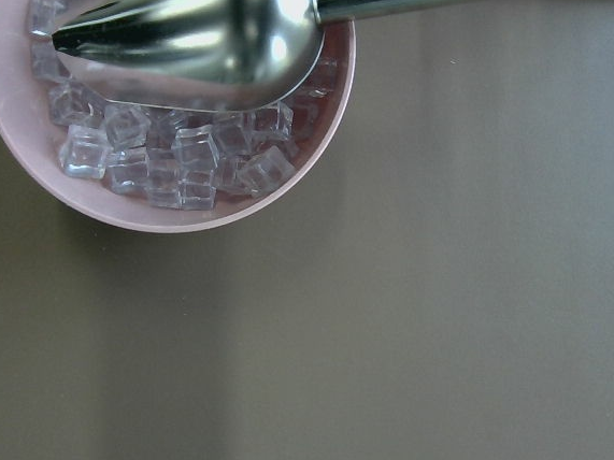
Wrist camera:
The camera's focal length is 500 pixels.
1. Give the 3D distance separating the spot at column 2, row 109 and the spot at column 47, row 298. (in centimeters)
~14.5 cm.
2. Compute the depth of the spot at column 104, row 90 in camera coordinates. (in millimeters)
~285 mm.
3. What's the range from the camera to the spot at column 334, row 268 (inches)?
~14.1 in.
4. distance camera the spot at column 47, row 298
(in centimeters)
~35.5 cm.
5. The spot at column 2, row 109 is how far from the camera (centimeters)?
~26.8 cm.
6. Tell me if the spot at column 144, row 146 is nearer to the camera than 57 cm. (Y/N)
Y.
